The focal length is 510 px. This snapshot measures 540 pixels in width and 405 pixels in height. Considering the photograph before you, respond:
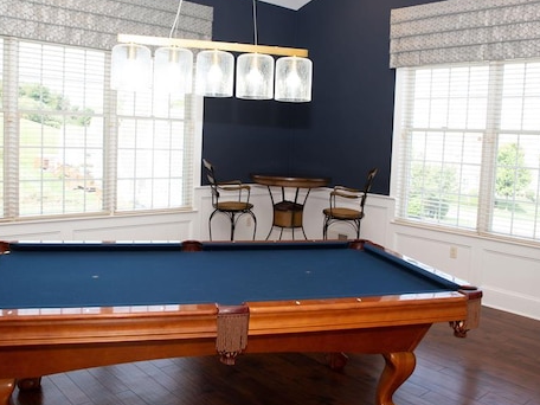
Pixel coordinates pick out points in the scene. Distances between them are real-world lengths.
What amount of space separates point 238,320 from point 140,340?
366 mm

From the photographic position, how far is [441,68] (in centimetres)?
484

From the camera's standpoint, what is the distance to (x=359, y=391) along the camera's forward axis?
9.54 ft

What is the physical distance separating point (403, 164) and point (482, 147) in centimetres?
81

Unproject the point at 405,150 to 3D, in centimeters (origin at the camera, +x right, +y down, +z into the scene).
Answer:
(139, -53, 516)

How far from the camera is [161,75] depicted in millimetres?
2493

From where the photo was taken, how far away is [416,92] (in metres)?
5.05

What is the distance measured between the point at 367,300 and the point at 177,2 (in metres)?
4.07

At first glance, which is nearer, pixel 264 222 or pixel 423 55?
pixel 423 55

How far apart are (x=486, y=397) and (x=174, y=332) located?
6.44 ft

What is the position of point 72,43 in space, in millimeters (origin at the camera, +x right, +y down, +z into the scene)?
(-1767, -1428, 4475)

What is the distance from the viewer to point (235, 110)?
5.80 meters

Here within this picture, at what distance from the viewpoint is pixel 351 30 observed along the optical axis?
218 inches

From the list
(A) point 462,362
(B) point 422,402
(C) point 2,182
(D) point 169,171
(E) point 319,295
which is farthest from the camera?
(D) point 169,171

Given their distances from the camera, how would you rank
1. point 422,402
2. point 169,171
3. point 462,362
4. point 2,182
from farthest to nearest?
point 169,171 > point 2,182 > point 462,362 > point 422,402

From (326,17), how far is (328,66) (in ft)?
1.92

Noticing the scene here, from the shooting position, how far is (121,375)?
2989 mm

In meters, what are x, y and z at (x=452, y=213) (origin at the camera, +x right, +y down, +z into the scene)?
(1.75, 0.11, 4.86)

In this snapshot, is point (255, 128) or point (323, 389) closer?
point (323, 389)

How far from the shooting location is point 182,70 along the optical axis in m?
2.51

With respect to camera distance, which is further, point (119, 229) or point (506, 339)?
point (119, 229)

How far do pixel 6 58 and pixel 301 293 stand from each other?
349 centimetres

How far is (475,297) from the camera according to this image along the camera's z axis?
7.44 feet
